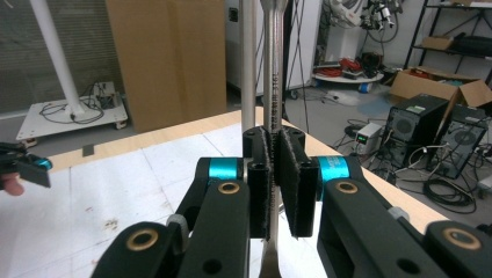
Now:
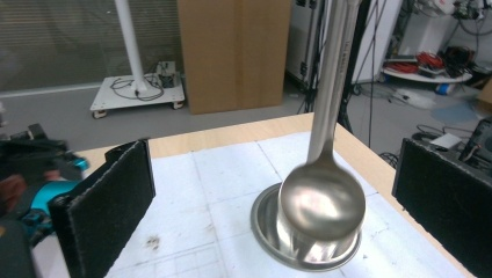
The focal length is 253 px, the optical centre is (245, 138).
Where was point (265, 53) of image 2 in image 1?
[205, 67]
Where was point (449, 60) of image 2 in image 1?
[365, 64]
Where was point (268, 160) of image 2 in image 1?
[214, 146]
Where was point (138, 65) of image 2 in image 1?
[72, 88]
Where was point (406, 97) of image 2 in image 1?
[336, 97]
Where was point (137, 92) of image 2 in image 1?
[73, 115]
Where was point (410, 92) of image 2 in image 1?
[338, 92]
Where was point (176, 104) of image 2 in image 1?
[119, 124]
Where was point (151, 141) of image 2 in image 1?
[98, 146]
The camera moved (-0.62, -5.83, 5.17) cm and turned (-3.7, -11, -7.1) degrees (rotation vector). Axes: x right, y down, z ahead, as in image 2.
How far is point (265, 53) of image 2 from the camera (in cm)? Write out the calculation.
Same point in image 1: (205, 67)
Lens distortion: small
With the camera's turn undone = (205, 67) rotated by (3.7, 11, 7.1) degrees = (264, 48)
Shift in y = 48 - 53 = -5 px, too small to triangulate
Depth by eye ≈ 178.7 cm
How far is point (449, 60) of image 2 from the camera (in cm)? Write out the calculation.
Same point in image 1: (365, 64)
Lens distortion: small
With the camera's turn undone = (365, 64) rotated by (3.7, 11, 7.1) degrees = (446, 56)
Shift in y = 56 - 60 = -4 px, too small to triangulate
Depth by eye ≈ 241.4 cm
